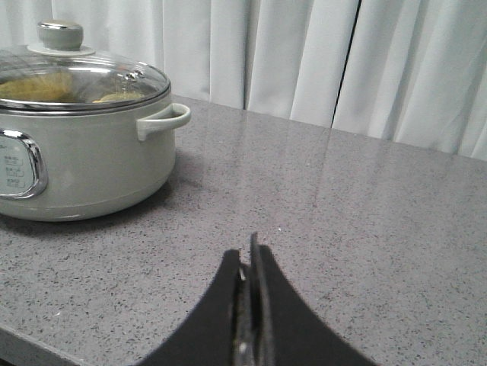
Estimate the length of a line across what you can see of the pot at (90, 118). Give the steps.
Actual size: about 19.1 cm
Opposite edges: (95, 52), (95, 216)
Size in pixels = 216 - 52 = 164 px
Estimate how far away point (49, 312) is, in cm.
31.7
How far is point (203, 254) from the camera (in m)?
0.400
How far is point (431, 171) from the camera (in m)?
0.653
